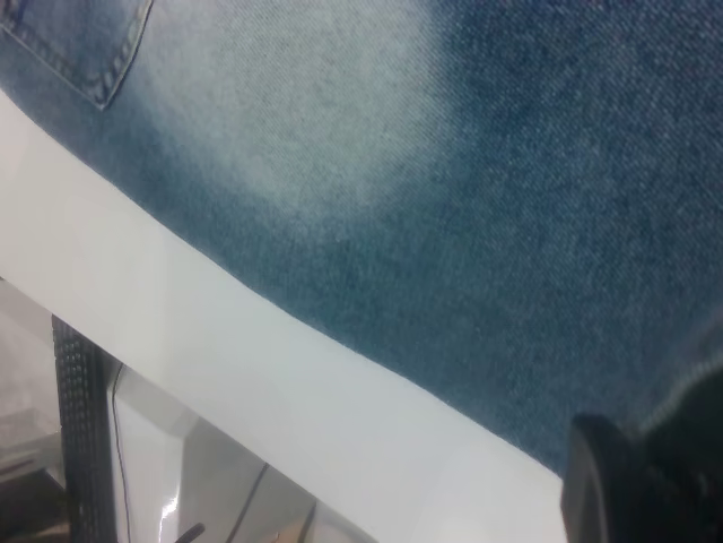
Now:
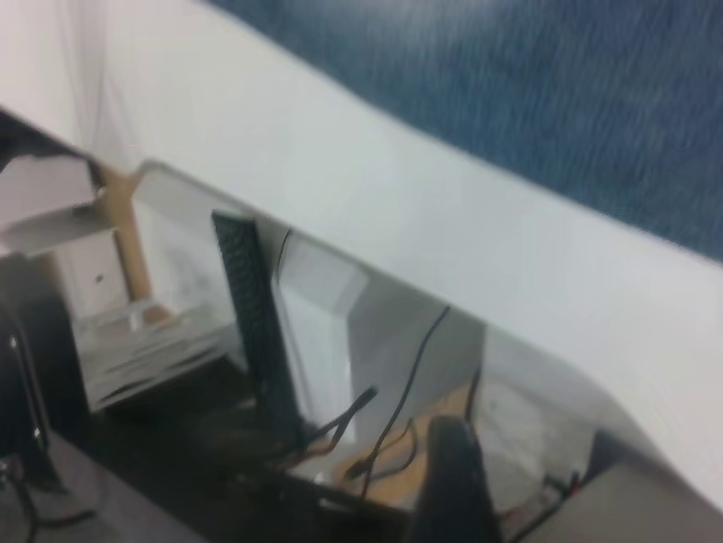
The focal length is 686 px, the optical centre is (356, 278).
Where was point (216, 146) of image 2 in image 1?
[55, 269]
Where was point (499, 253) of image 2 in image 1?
[320, 424]
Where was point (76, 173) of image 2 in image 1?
out of view
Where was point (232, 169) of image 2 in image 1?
[68, 294]
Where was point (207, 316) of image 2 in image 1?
[29, 424]
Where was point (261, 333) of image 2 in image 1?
[87, 448]
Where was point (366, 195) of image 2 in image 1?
[201, 345]
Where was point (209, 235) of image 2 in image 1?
[46, 336]
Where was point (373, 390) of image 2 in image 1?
[201, 527]
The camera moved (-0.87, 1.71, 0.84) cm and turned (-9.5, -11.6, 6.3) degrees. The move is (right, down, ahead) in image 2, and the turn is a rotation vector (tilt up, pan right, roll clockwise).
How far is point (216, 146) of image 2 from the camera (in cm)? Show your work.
Match in image 1: (55, 269)
Lens distortion: small
Without the rotation = (55, 269) rotated by (9.5, 11.6, -6.3) degrees = (201, 182)
Parallax in y = 182 - 146 = 36 px
Pixels from centre = 182 - 278 = -96 px
Depth = (focal length · move down - pixels from centre · move ahead) / parallax = (686 · 1.71 - (-96) · 0.84) / 36 = (1173.06 - (-80.64)) / 36 = 1253.7 / 36 = 34.8 cm
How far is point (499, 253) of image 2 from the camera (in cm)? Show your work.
Match in image 1: (320, 424)
Lens distortion: small
Without the rotation = (320, 424) rotated by (9.5, 11.6, -6.3) degrees = (469, 304)
Parallax in y = 304 - 253 = 51 px
Pixels from centre = 304 - 278 = 26 px
Depth = (focal length · move down - pixels from centre · move ahead) / parallax = (686 · 1.71 - 26 · 0.84) / 51 = (1173.06 - 21.84) / 51 = 1151.22 / 51 = 22.6 cm
